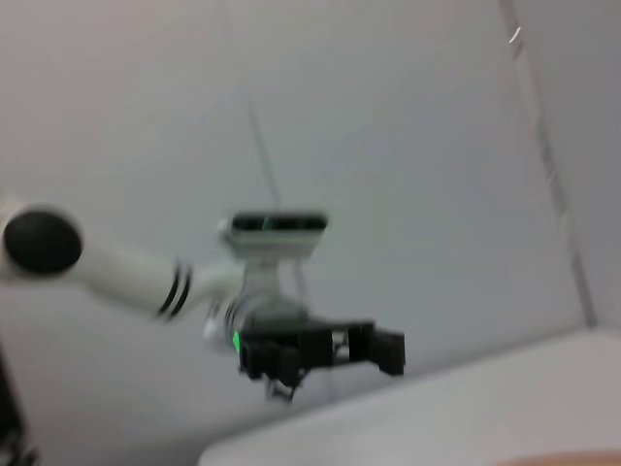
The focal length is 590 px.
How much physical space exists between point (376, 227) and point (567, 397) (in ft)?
1.12

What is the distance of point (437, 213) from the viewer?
904 millimetres

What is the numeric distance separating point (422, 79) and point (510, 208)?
0.795ft

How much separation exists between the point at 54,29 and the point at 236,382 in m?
0.56

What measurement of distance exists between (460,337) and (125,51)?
64.9 centimetres

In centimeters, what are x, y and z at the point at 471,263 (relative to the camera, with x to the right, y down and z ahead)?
(23.9, 4.5, 91.3)

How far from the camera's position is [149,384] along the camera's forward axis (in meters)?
0.84

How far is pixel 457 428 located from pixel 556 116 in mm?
480

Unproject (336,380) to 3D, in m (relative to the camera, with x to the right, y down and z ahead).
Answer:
(0.029, 0.220, 0.889)

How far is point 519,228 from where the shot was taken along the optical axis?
923mm

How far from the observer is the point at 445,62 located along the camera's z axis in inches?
35.48

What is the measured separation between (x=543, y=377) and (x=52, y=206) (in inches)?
28.21

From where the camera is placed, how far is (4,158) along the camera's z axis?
0.81m

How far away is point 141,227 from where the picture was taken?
840 mm

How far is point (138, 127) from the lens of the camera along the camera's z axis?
836mm

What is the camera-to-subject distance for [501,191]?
0.92m

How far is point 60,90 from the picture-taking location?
0.82 metres

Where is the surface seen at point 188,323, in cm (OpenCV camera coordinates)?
(-18.5, 12.8, 84.6)
